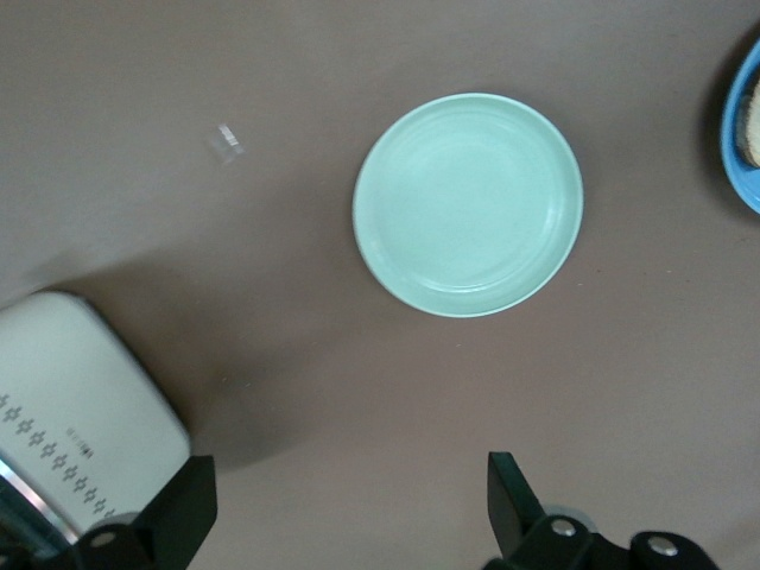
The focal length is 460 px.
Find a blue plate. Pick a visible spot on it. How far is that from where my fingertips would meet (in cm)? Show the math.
Where the fingertips would meet: at (354, 464), depth ≈ 16.4 cm
Blue plate: at (468, 196), depth ≈ 41.9 cm
Ahead = object depth - fingertip depth = 41.9 - 16.4 = 25.5 cm
Right of the fingertips ≈ 8.7 cm
Down from the fingertips ≈ -14.7 cm
Distance = √(ahead² + right² + down²) = √(25.5² + 8.7² + (-14.7)²) = 30.7 cm
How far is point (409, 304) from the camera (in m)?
0.444
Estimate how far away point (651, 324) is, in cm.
46.6
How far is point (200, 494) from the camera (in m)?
0.137
